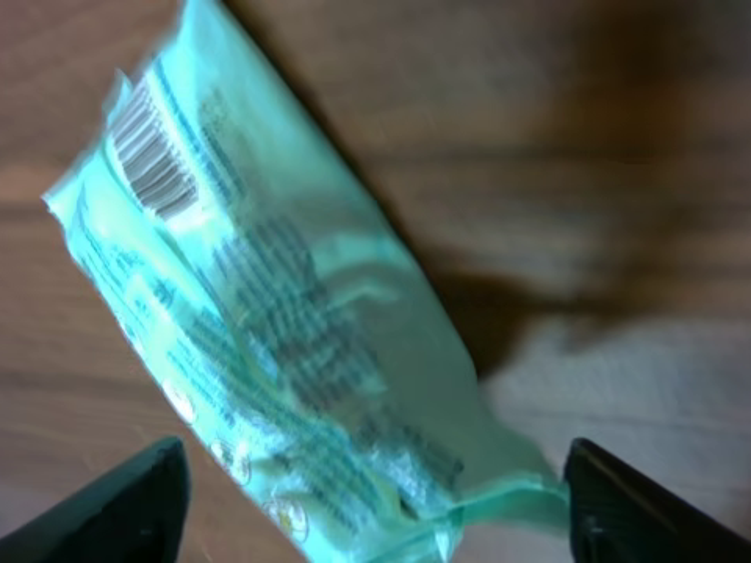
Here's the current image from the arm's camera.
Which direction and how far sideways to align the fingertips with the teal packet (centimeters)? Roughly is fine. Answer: Left: 2 cm
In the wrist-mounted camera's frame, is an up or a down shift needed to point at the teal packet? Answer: Up
